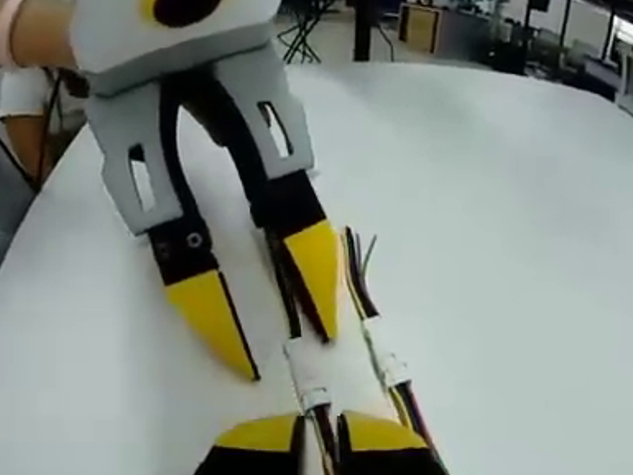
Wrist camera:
Which of the two, the spot at pixel [549, 15] or the spot at pixel [347, 419], is further from the camera? Reply in plain English.
=> I think the spot at pixel [549, 15].
The mated connector near [309, 377] further away than the spot at pixel [428, 245]?
=> nope
depth of the spot at pixel [263, 202]
Reply in plain English.
=> It's about 5.2 inches away.
From where the camera sits, does the spot at pixel [576, 442] lie nearer than the spot at pixel [152, 5]?
=> nope
What is the distance between the camera and the spare connector near [387, 357]? Reply in plain English.
=> The depth is 5.2 inches.
Report the depth value at the spot at pixel [107, 96]. Reply in plain English.
=> 4.4 inches from the camera.
